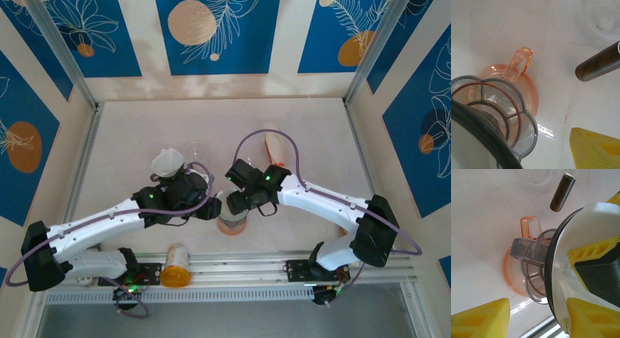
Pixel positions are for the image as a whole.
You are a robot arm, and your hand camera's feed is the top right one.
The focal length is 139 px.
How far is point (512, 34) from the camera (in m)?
0.195
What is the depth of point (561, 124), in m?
0.209
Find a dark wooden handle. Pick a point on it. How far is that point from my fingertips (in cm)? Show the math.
Where the fingertips would meet: pixel (524, 133), depth ≈ 9.4 cm
Dark wooden handle: pixel (601, 63), depth ≈ 12.6 cm
Forward = object depth - fingertip depth = 12.6 - 9.4 = 3.2 cm
Right of the fingertips ≈ 7.0 cm
Down from the fingertips ≈ -5.3 cm
Total distance = sqrt(forward^2 + right^2 + down^2) = sqrt(3.2^2 + 7.0^2 + (-5.3)^2) = 9.3 cm
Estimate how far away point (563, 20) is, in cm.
18.6
